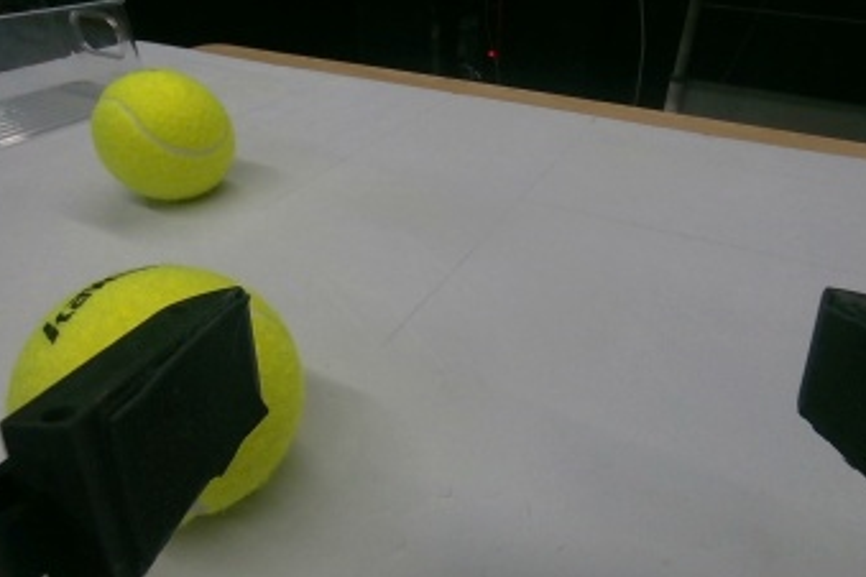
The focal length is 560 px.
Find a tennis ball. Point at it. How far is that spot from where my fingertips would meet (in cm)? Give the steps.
Where the fingertips would meet: pixel (525, 323), depth ≈ 11.2 cm
Tennis ball: pixel (162, 121), depth ≈ 26.2 cm
Forward = object depth - fingertip depth = 26.2 - 11.2 = 15.0 cm
Right of the fingertips ≈ -16.0 cm
Down from the fingertips ≈ -8.7 cm
Straight-line distance = sqrt(forward^2 + right^2 + down^2) = sqrt(15.0^2 + (-16.0)^2 + (-8.7)^2) = 23.6 cm
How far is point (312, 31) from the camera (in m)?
1.355
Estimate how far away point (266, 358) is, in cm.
13.5
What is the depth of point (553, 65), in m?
1.725
